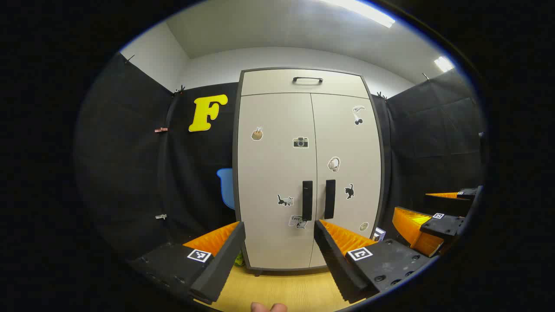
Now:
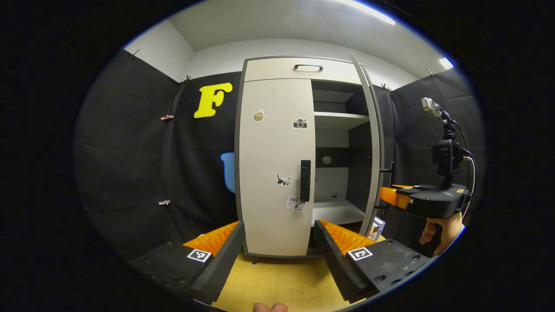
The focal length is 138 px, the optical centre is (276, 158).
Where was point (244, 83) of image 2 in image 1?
[241, 97]
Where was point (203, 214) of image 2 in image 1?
[200, 228]
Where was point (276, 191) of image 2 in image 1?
[278, 211]
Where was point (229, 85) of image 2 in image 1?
[224, 97]
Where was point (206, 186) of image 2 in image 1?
[203, 201]
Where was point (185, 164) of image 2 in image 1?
[181, 179]
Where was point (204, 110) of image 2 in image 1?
[198, 124]
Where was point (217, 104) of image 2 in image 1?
[213, 117]
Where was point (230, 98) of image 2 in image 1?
[225, 111]
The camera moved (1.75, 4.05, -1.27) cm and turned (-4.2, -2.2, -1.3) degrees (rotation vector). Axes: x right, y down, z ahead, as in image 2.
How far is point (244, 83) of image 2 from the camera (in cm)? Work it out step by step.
Same point in image 1: (241, 97)
Lens distortion: too large to triangulate
Depth ≈ 45.7 cm
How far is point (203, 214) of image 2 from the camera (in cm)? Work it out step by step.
Same point in image 1: (200, 228)
Lens distortion: too large to triangulate
Depth ≈ 87.6 cm
